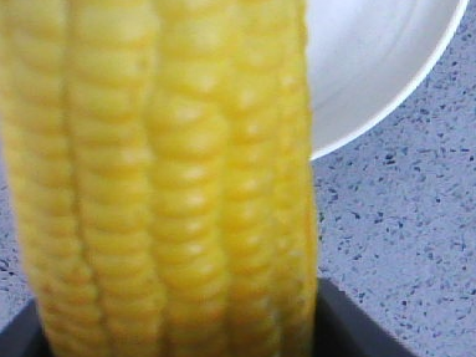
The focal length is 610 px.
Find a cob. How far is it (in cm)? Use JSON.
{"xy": [162, 172], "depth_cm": 7.6}
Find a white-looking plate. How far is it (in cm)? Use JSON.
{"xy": [415, 46], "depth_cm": 22.7}
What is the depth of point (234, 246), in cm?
8.2
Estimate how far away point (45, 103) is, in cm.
7.4
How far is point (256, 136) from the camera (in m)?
0.077
